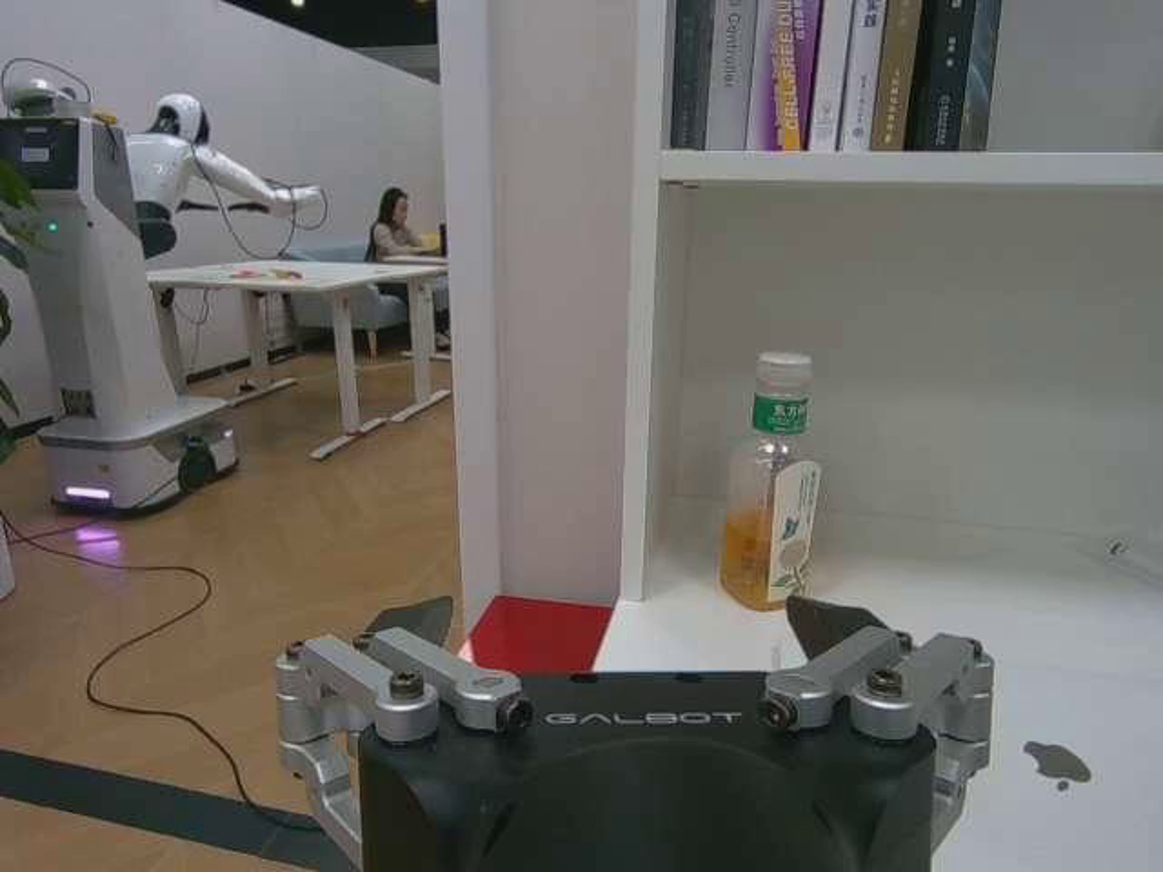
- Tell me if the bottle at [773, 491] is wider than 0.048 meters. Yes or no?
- yes
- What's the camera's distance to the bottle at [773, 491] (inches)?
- ~21.2 inches
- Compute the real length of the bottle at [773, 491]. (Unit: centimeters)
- ~20.4 centimeters
